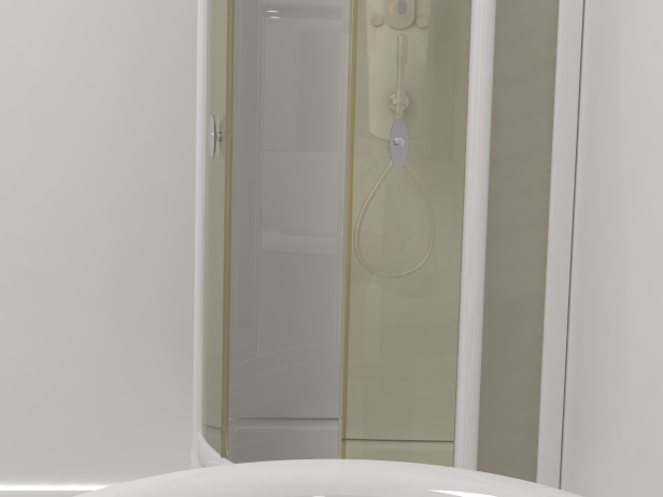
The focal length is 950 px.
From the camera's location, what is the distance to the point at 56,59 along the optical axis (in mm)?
2936

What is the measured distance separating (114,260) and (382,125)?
1.25m

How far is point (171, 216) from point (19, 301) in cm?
53

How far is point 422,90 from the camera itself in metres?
2.06

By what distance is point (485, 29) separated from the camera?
6.61 ft

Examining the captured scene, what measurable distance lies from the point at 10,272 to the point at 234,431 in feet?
2.76

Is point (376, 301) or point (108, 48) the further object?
point (108, 48)

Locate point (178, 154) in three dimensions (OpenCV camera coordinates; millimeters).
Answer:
(-468, -289, 2969)

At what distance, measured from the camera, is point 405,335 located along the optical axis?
2.12m

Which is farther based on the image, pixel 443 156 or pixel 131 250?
pixel 131 250

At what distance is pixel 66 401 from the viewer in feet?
10.0

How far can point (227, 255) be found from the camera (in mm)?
2406

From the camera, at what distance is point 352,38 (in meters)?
2.08

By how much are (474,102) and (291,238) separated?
1070 mm

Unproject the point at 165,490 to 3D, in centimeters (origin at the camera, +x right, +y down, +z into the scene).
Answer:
(-22, 32, 130)

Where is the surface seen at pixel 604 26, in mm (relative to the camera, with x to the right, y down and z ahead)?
(558, -455, 1912)

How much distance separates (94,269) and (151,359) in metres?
0.33

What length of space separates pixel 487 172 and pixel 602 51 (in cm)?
35

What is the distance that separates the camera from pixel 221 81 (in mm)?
2410

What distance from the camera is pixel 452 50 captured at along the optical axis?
6.71 feet
